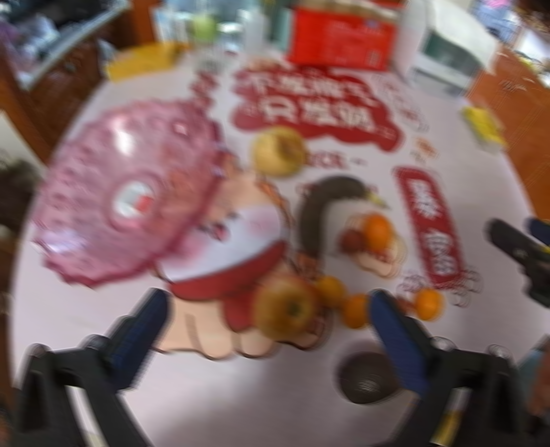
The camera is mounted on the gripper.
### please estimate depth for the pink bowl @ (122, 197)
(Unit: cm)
28.9 centimeters

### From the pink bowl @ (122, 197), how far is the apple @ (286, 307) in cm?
26.5 centimeters

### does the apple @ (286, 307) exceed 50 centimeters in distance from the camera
no

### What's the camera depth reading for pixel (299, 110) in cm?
40.1 centimeters

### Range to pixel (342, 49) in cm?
44.5 centimeters

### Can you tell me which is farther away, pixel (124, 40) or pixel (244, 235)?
pixel (124, 40)

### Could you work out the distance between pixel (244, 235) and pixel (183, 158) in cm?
13.4 centimeters

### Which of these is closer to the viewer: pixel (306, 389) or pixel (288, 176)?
pixel (306, 389)

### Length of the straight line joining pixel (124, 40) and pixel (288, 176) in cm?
221.3 centimeters

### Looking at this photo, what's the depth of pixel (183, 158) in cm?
29.9 centimeters

